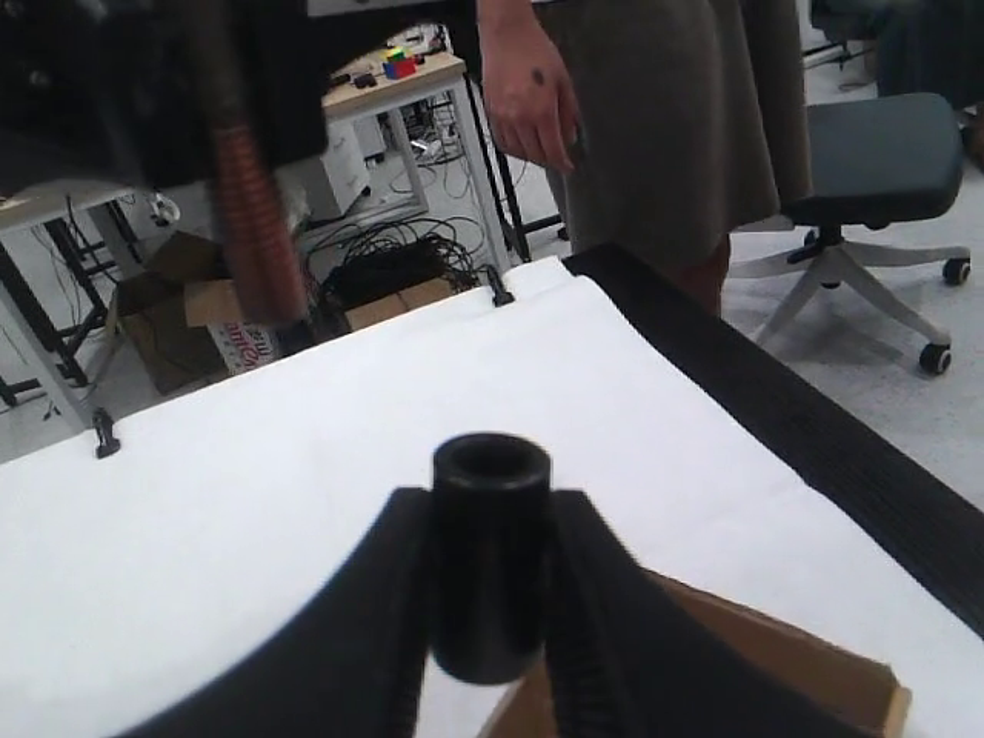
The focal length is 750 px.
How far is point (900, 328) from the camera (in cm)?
174.6
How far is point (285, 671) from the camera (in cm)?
7.0
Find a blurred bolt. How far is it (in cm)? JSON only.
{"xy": [249, 208], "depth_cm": 10.0}
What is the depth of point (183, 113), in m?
0.093
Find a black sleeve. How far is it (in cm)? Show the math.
Position in the image: (489, 574)
Edges: (491, 432), (491, 684)
Apparent size = 684 - 432 = 252 px
True size ≈ 3.7 cm
Depth = focal length · true size / apparent size = 750 · 3.7 / 252 = 11.0 cm
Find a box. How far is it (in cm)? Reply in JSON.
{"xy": [800, 661], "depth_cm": 35.9}
